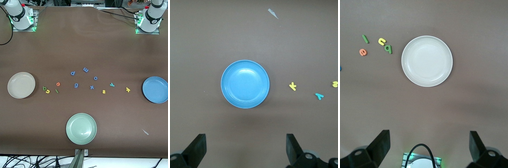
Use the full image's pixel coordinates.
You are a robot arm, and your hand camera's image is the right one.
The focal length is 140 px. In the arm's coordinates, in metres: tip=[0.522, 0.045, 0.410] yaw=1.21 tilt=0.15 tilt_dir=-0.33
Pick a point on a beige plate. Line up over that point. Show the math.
Beige plate: at (427, 60)
Where the gripper would land: (435, 72)
Gap right in the image ~ -0.033 m
Gap up in the image ~ 0.048 m
Image right, in the arm's axes = (cos(yaw), sin(yaw)) = (cos(1.21), sin(1.21)) = (0.353, 0.936)
Image up, in the arm's axes = (-sin(yaw), cos(yaw)) = (-0.936, 0.353)
Move = gap right * image right + gap up * image up = -0.033 * (0.353, 0.936) + 0.048 * (-0.936, 0.353) = (-0.057, -0.014) m
Goal = tip + move = (0.522, 0.045) + (-0.057, -0.014) = (0.465, 0.031) m
Distance to move = sqrt((-0.057)**2 + (-0.014)**2) = 0.059 m
Lined up to begin with (within 0.02 m)? 0.059 >= 0.02, so no
